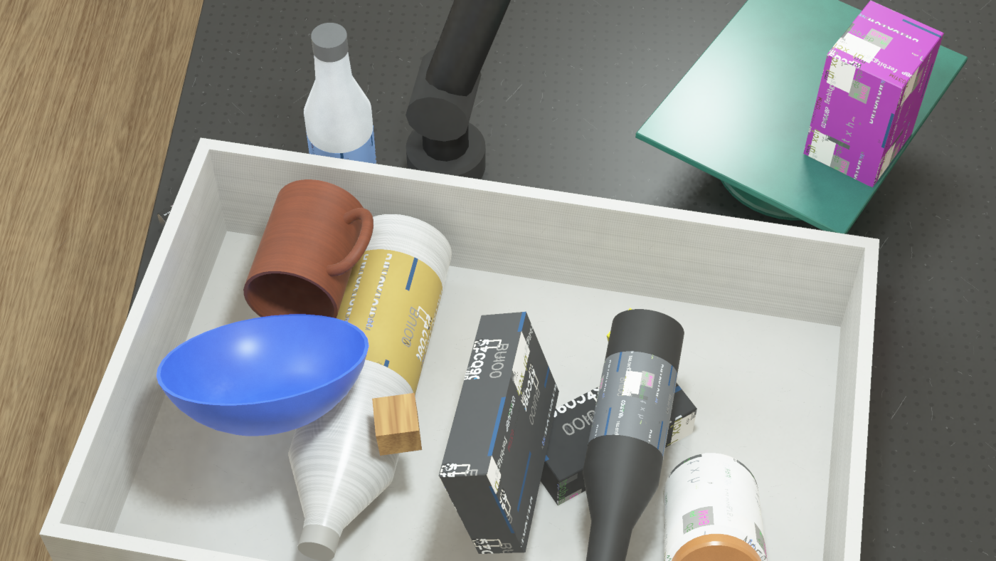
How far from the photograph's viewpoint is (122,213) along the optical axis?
8.060 ft

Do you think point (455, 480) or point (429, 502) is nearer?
point (455, 480)

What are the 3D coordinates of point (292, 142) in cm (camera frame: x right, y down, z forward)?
(-20.3, -13.6, 156.0)

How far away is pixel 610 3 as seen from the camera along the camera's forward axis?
5.511 ft

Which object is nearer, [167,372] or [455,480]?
[455,480]

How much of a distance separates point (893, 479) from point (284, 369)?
0.524 metres

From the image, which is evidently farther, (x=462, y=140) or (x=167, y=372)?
(x=462, y=140)

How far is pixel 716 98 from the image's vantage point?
1.463 metres

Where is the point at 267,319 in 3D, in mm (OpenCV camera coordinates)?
(-194, 33, 1323)

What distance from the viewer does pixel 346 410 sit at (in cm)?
126.9

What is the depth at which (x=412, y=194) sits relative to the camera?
1393mm

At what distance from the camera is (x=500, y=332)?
4.129ft

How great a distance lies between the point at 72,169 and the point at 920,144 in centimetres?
145.1

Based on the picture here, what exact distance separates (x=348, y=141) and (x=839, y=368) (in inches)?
18.74

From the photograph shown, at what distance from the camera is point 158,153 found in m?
2.530

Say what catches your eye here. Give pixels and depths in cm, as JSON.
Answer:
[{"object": "box", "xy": [871, 92], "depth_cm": 132.1}, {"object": "mug", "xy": [309, 249], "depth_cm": 130.9}]

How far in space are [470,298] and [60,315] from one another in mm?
1093

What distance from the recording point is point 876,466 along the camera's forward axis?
1.344 m
